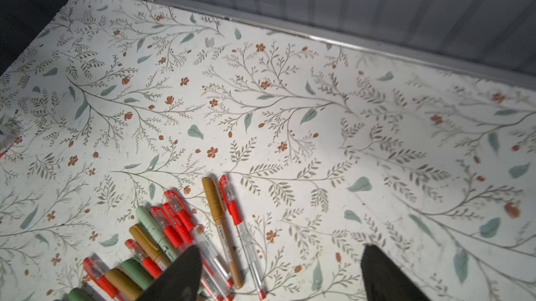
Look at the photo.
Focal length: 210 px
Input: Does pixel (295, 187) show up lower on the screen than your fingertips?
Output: No.
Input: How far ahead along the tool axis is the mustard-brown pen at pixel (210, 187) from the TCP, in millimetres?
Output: 169 millimetres in the pointing direction.
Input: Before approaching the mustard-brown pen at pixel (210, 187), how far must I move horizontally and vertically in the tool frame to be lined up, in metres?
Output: Move 0.105 metres left and 0.099 metres down.
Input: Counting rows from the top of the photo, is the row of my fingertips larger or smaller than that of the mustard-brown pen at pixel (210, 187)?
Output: The row number is larger for the fingertips.
